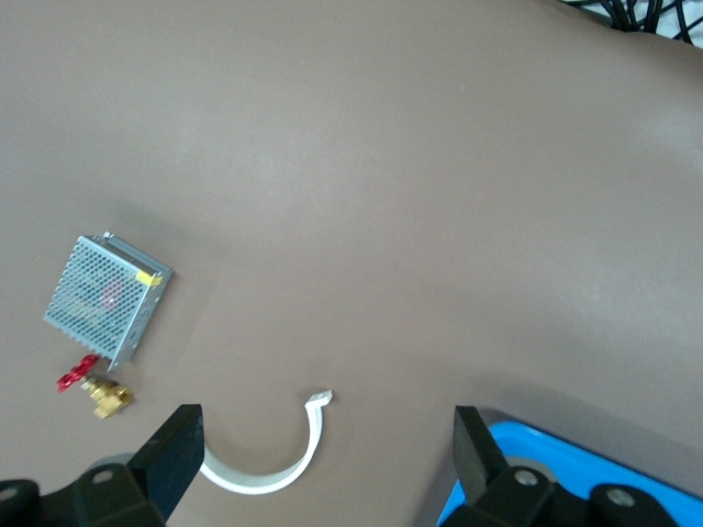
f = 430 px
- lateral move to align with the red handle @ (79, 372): Left 30.7 centimetres.
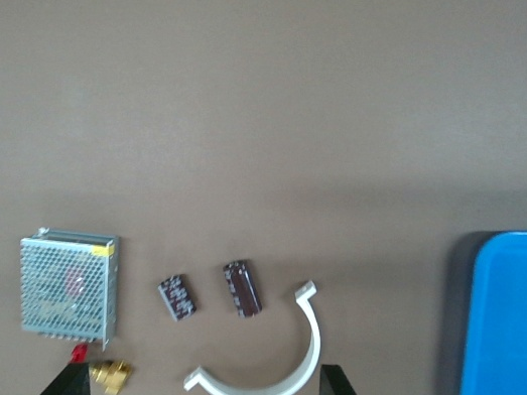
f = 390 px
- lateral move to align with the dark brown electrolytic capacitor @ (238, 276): Right 2.0 centimetres.
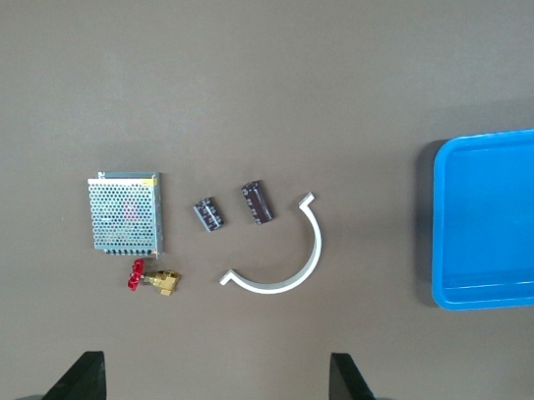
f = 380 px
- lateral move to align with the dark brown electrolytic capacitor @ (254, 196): Right 2.9 centimetres.
